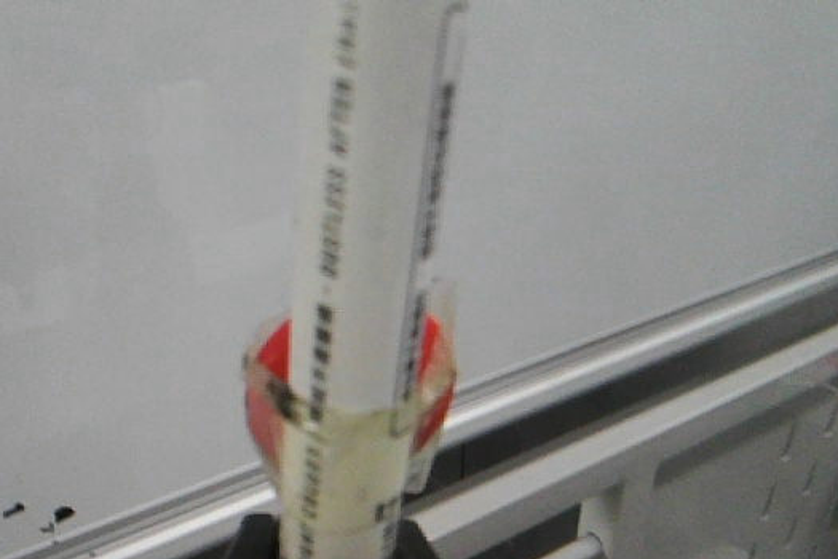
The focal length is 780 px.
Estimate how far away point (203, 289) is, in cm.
19.0
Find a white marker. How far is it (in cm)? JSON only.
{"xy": [383, 59], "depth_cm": 7.5}
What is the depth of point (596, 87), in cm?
23.2
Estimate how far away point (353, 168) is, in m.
0.08
